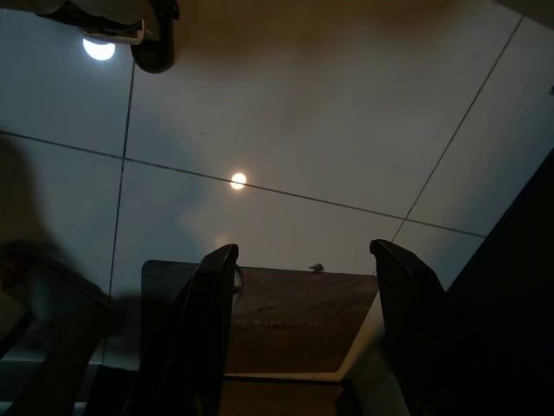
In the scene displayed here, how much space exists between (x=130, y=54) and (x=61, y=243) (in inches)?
15.42

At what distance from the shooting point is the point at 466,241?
82.6cm

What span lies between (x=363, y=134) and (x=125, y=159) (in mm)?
431

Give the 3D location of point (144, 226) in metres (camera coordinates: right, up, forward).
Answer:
(-0.257, -0.048, 0.680)

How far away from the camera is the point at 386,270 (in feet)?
0.317

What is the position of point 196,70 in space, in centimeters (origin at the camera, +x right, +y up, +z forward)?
(-12.3, 20.6, 54.7)

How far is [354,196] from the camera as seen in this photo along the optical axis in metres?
0.713

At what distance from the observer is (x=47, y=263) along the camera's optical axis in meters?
0.677

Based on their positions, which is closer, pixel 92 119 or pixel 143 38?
pixel 143 38

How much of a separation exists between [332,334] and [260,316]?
0.214 m

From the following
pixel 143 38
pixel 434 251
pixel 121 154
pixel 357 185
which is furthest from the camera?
pixel 434 251

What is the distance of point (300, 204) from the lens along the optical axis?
70.3 centimetres

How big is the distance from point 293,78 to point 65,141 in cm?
39.3

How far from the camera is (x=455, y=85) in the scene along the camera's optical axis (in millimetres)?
621

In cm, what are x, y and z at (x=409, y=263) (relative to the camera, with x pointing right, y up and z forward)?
(3.4, -1.6, 8.8)

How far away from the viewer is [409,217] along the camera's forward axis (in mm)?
765

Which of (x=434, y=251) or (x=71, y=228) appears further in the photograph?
(x=434, y=251)

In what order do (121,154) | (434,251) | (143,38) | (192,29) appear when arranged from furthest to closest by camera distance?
(434,251) → (121,154) → (192,29) → (143,38)

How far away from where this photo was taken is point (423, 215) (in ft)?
2.519

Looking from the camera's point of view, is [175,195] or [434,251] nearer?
[175,195]

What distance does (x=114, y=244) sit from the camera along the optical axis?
0.692 metres

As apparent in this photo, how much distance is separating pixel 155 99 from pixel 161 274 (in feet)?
1.220

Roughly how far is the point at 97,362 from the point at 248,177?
63.1 centimetres
